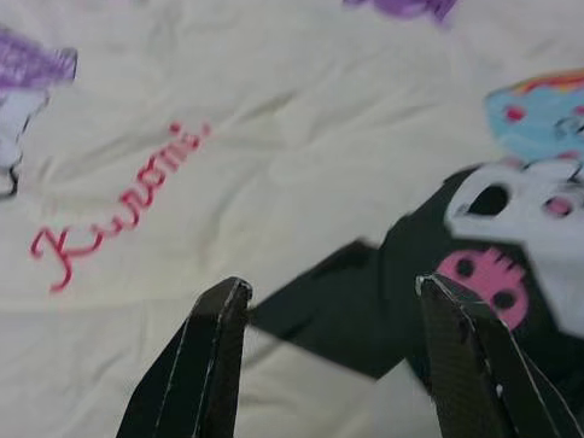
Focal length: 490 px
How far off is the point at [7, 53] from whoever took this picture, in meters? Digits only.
0.413
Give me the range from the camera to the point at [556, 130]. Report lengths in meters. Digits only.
0.277
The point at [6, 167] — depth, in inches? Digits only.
13.6
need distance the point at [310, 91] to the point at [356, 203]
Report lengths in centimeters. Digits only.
10.8
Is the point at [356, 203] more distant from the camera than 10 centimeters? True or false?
True.
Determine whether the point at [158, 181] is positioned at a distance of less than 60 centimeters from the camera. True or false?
True.
